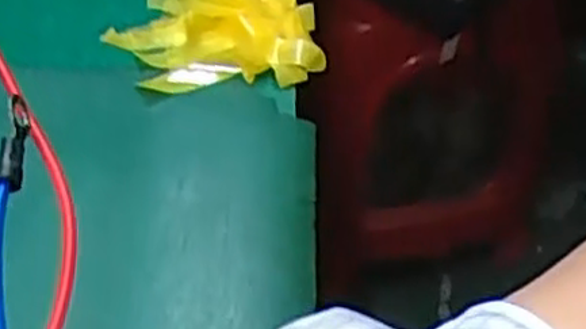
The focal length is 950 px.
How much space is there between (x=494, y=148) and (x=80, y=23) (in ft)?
3.395

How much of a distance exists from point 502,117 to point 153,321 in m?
1.057

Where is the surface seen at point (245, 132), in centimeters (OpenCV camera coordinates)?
(-2.2, -1.5, 43.9)

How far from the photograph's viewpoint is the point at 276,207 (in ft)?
1.357

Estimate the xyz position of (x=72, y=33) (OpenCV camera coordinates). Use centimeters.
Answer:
(-11.2, -6.7, 48.0)

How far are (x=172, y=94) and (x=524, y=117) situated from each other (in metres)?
0.995

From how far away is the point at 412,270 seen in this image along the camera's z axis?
116.5 cm

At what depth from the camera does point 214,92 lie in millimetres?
455

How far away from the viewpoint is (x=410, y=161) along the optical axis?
143.0 centimetres

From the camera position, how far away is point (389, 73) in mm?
1034

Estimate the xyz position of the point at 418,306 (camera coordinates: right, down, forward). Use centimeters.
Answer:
(15.6, 17.6, 117.7)

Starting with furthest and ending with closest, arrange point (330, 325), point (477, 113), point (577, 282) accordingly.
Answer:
point (477, 113) > point (577, 282) > point (330, 325)

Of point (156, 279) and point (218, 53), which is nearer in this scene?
point (156, 279)

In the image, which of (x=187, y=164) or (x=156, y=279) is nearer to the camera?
(x=156, y=279)

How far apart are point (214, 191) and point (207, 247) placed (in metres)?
0.031

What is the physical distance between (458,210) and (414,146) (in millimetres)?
233

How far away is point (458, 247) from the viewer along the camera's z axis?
119.3 centimetres

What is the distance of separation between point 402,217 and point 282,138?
73.7cm

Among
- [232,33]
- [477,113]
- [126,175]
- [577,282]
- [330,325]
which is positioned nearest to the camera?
[330,325]

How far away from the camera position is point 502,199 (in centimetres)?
120.6

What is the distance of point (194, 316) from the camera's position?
368 millimetres

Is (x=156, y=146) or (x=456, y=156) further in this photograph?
(x=456, y=156)

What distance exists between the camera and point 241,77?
458mm
